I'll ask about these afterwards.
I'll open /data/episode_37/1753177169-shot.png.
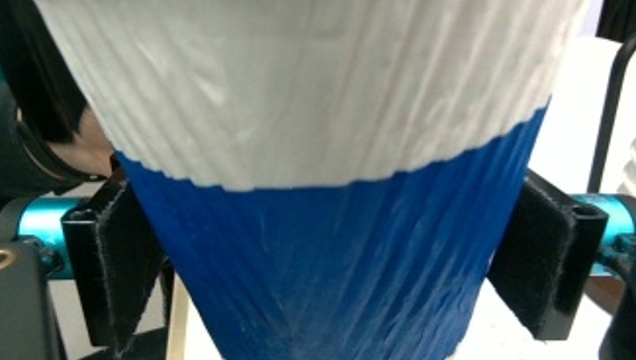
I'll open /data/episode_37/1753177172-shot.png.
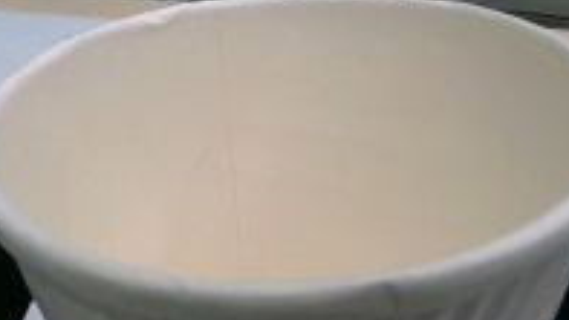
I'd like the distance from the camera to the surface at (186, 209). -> approximately 11.4 centimetres
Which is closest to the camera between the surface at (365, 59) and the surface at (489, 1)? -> the surface at (365, 59)
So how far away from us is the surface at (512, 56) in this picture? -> approximately 9.8 centimetres
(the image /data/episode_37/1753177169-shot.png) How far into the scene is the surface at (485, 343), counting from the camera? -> approximately 22.5 centimetres
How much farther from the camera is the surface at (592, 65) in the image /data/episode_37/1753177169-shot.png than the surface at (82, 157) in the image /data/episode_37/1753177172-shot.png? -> 42.8 centimetres
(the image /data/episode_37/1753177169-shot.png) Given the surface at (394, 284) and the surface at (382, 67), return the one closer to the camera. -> the surface at (382, 67)
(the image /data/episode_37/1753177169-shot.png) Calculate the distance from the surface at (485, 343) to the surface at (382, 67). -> approximately 21.8 centimetres
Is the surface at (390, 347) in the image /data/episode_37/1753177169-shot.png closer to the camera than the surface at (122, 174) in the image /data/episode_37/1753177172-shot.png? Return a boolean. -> true
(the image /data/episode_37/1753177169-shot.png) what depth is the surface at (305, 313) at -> approximately 6.9 centimetres
